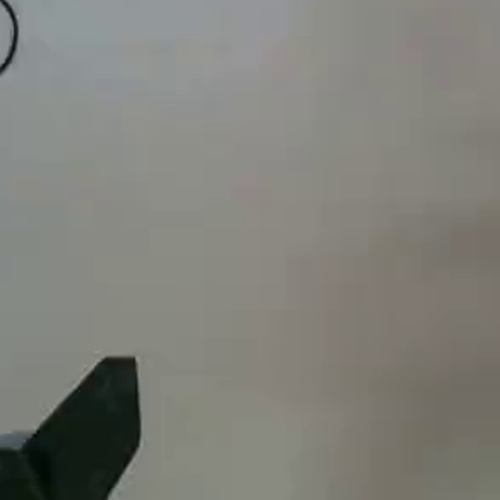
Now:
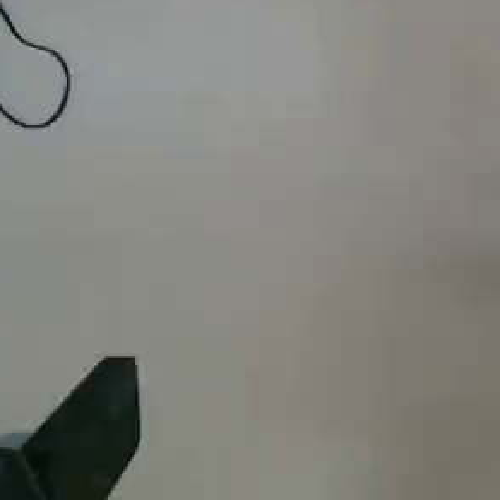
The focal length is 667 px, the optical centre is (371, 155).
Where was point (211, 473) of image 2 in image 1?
[178, 438]
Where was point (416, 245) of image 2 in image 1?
[390, 204]
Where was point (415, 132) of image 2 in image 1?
[389, 85]
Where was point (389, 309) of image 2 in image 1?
[362, 269]
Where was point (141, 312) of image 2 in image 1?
[100, 275]
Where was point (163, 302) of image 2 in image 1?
[124, 264]
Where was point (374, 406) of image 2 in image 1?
[346, 369]
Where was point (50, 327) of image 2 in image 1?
[4, 291]
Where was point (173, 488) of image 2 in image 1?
[139, 454]
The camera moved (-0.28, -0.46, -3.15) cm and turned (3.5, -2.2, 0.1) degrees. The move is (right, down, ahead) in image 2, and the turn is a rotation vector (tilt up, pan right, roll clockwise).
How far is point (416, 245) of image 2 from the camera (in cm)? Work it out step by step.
Match in image 1: (390, 204)
Lens distortion: small
Without the rotation = (390, 204) rotated by (-3.5, 2.2, -0.1) degrees = (416, 245)
Shift in x = 416 - 416 = 0 px, too small to triangulate
Estimated depth ≈ 62.3 cm
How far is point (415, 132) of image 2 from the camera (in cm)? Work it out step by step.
Match in image 1: (389, 85)
Lens distortion: small
Without the rotation = (389, 85) rotated by (-3.5, 2.2, -0.1) degrees = (414, 126)
Shift in y = 126 - 132 = -6 px, too small to triangulate
Estimated depth ≈ 61.6 cm
